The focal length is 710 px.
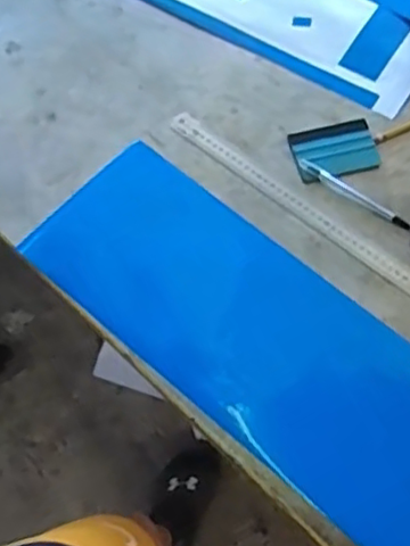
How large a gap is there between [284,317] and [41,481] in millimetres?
828

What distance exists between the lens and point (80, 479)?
4.639ft

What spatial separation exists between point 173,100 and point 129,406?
2.481ft

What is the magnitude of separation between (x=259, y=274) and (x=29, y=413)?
33.12 inches

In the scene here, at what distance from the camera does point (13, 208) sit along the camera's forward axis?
84.4 centimetres

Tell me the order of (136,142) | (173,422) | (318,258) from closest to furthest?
1. (318,258)
2. (136,142)
3. (173,422)

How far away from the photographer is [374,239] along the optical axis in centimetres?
79.8

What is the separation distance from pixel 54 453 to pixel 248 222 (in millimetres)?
831

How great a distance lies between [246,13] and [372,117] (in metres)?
0.229

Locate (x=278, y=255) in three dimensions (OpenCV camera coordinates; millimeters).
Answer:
(83, -19, 804)

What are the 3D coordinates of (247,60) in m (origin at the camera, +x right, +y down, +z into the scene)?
(0.056, -0.270, 0.932)

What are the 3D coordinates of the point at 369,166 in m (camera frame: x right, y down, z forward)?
(0.195, -0.125, 0.842)

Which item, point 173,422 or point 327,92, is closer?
point 327,92

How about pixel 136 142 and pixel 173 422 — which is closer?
pixel 136 142

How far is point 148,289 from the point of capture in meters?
0.831

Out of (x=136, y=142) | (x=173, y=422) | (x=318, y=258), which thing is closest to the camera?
(x=318, y=258)

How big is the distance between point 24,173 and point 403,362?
0.490 metres

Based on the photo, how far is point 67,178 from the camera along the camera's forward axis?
2.825ft

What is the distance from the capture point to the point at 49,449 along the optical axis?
56.94 inches

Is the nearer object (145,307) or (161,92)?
(145,307)

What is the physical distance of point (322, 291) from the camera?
0.782 metres

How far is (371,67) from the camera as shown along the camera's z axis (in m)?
0.912

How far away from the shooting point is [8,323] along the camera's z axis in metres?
1.552
